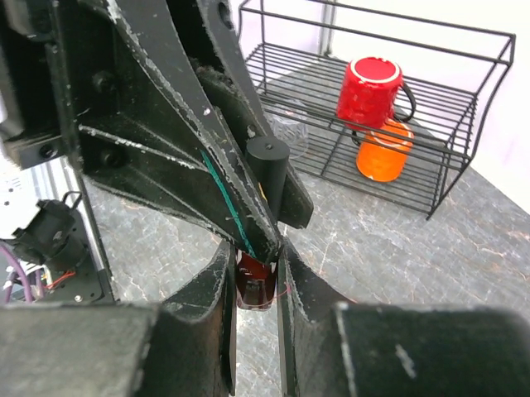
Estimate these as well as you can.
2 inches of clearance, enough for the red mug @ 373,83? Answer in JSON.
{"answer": false}
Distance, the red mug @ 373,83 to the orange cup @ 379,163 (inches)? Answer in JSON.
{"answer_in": 6.9}
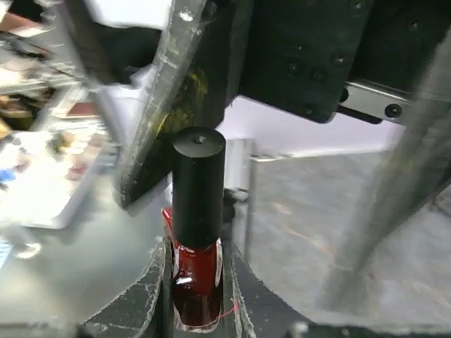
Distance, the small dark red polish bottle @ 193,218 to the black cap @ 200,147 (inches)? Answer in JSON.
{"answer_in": 0.8}
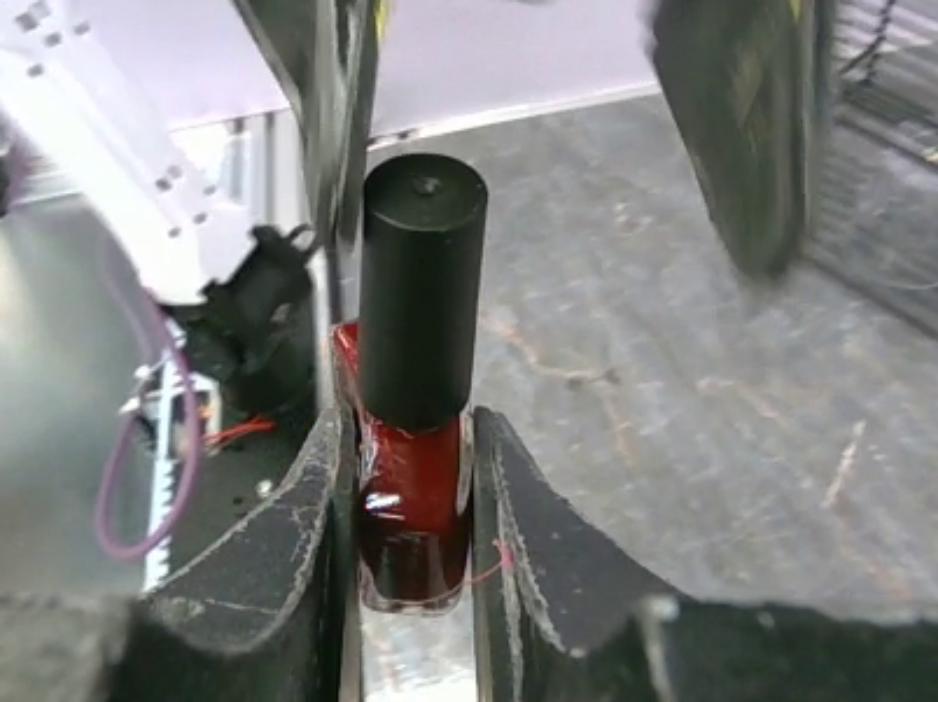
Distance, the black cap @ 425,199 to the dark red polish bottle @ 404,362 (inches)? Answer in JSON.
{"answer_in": 0.9}
